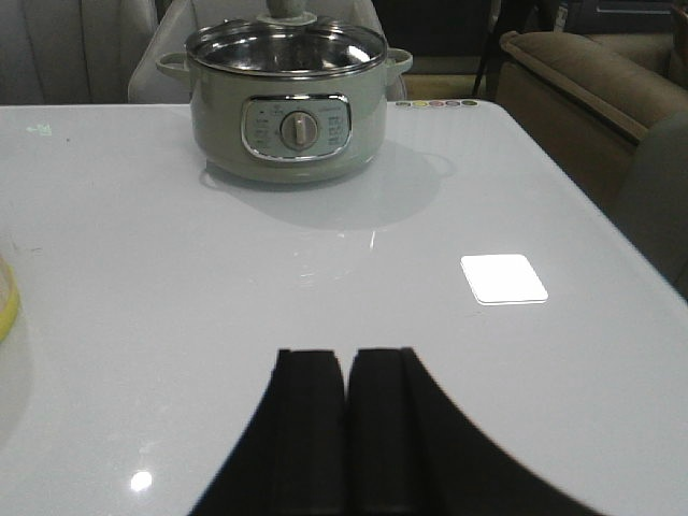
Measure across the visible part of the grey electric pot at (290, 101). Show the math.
Actual size: about 18.0 cm
Edges: (283, 25), (288, 182)
Size in the image = sqrt((288 - 283)^2 + (182 - 25)^2) = 157 px
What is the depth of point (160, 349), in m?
0.419
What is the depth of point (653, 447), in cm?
36.2
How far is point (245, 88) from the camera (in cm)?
55.2
